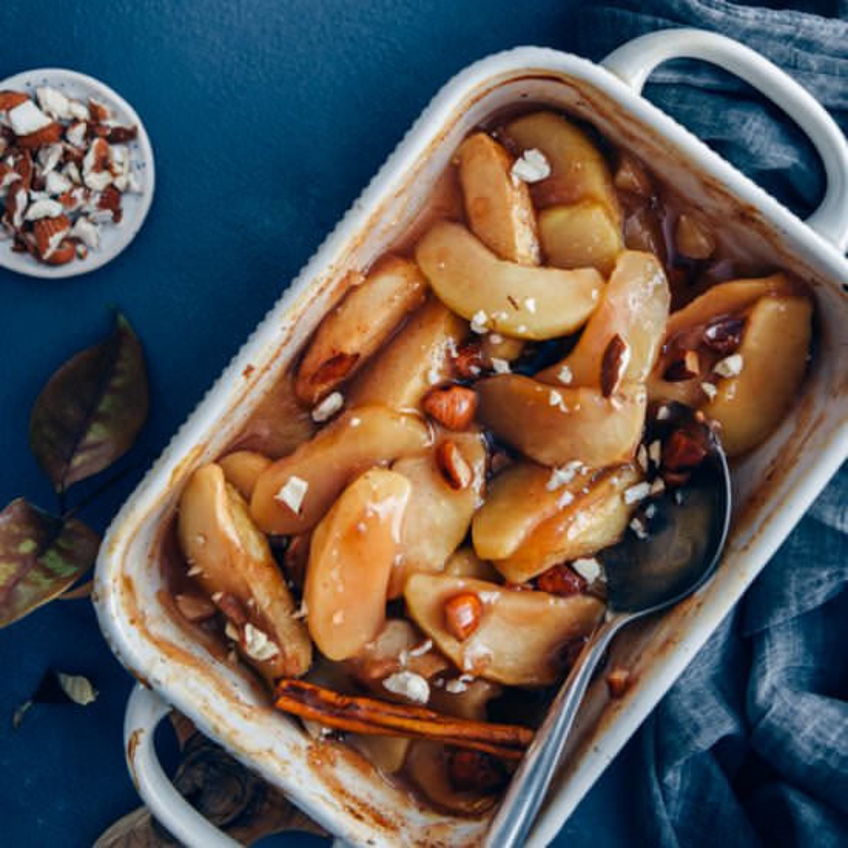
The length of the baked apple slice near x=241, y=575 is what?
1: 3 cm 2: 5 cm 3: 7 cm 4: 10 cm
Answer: 3: 7 cm
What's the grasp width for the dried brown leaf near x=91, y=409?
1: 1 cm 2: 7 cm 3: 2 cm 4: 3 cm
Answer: 4: 3 cm
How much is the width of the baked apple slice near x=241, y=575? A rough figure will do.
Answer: 2 cm
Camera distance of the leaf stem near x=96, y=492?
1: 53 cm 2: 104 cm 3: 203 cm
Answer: 1: 53 cm
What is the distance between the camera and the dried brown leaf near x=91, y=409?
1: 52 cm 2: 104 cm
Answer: 1: 52 cm
